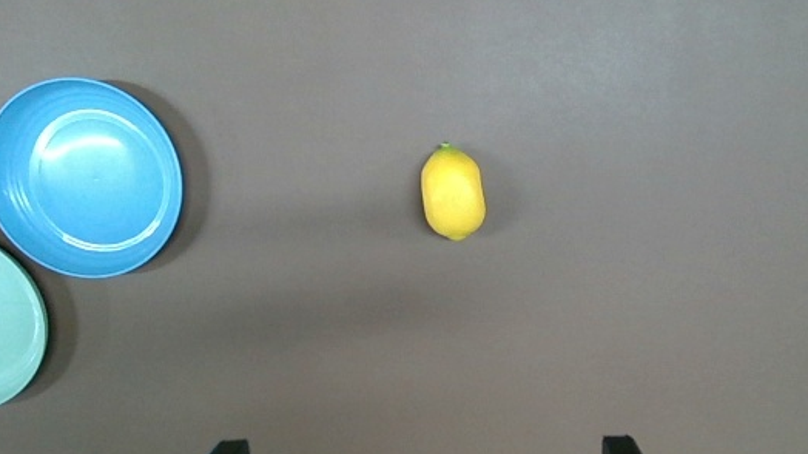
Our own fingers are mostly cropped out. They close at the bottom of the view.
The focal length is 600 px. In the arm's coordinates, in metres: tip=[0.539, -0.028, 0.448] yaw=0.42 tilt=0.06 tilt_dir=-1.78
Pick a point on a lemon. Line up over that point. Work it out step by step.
Lemon: pixel (452, 193)
Going straight down, the gripper lands at: (467, 221)
Error right in the picture ≈ -0.014 m
Error up in the picture ≈ 0.026 m
Picture right, in the arm's axes = (cos(yaw), sin(yaw)) = (cos(0.42), sin(0.42)) = (0.913, 0.408)
Picture up, in the arm's axes = (-sin(yaw), cos(yaw)) = (-0.408, 0.913)
Move = error right * picture right + error up * picture up = -0.014 * (0.913, 0.408) + 0.026 * (-0.408, 0.913) = (-0.023, 0.018) m
Goal = tip + move = (0.539, -0.028) + (-0.023, 0.018) = (0.516, -0.010) m
Length of the move = sqrt((-0.023)^2 + 0.018^2) = 0.029 m
Already lined up (within 0.02 m)? 0.029 >= 0.02, so no
